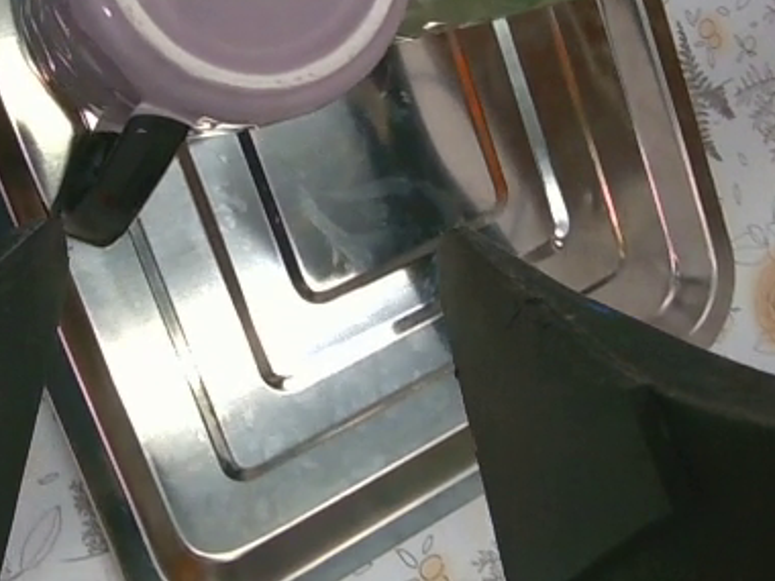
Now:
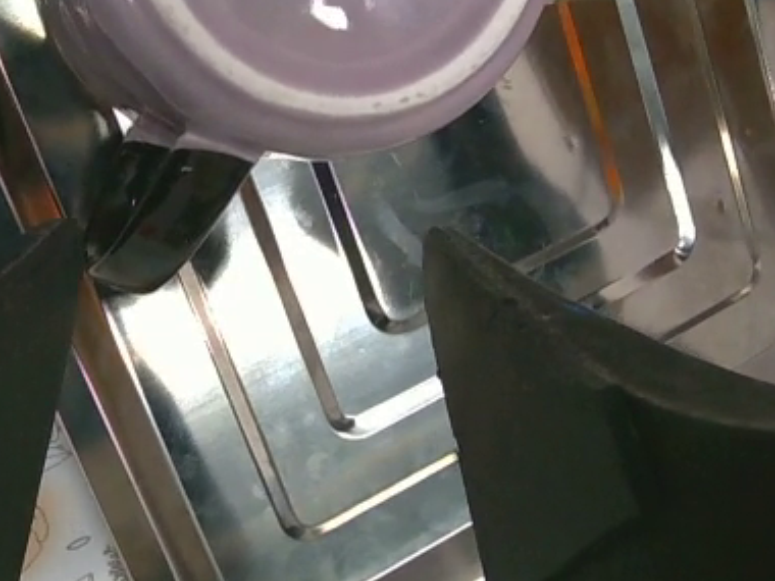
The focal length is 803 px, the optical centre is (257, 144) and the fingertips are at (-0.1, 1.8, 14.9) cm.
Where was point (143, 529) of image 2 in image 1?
[106, 467]
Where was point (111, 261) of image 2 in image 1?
[77, 218]
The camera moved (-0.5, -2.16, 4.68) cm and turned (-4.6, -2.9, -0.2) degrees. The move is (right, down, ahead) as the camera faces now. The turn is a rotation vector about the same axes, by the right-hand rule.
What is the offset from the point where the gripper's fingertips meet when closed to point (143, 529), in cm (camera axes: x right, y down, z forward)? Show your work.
Match in image 1: (106, 467)
Lens distortion: small
Corrected for the turn = (106, 467) rotated by (4.6, 2.9, 0.2) degrees = (150, 392)
Shift in y = 392 − 529 = -137 px
Pixels from centre = 392 − 144 = 248 px
Depth = (focal length × move down − pixels from centre × move ahead) ÷ shift = (803 × (-2.16) − 248 × 4.68) ÷ (-137) = (-1734.48 − 1160.64) ÷ (-137) = -2895.12 ÷ (-137) = 21.1 cm
Right of the camera = (x − centre x) × depth ÷ focal length = (143 − 257) × 21.1 ÷ 803 = -3.0 cm
Down from the camera = (y − centre y) × depth ÷ focal length = (529 − 144) × 21.1 ÷ 803 = 10.1 cm
Offset = (right, down, depth) − fingertips = (-3.0, 10.1, 21.1) − (-0.1, 1.8, 14.9) = (-2.9, 8.3, 6.2) cm
Between the fingers? no
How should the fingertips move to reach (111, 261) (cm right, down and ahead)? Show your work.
Match in image 1: (77, 218)
Lens distortion: small
Corrected for the turn = (77, 218) rotated by (4.6, 2.9, 0.2) degrees = (120, 152)
Shift in y = 152 − 261 = -109 px
Pixels from centre = 152 − 144 = 8 px
Depth = (focal length × move down − pixels from centre × move ahead) ÷ shift = (803 × (-2.16) − 8 × 4.68) ÷ (-109) = (-1734.48 − 37.44) ÷ (-109) = -1771.92 ÷ (-109) = 16.3 cm
Right of the camera = (x − centre x) × depth ÷ focal length = (111 − 257) × 16.3 ÷ 803 = -3.0 cm
Down from the camera = (y − centre y) × depth ÷ focal length = (261 − 144) × 16.3 ÷ 803 = 2.4 cm
Offset = (right, down, depth) − fingertips = (-3.0, 2.4, 16.3) − (-0.1, 1.8, 14.9) = (-2.9, 0.6, 1.4) cm
Between the fingers? maybe
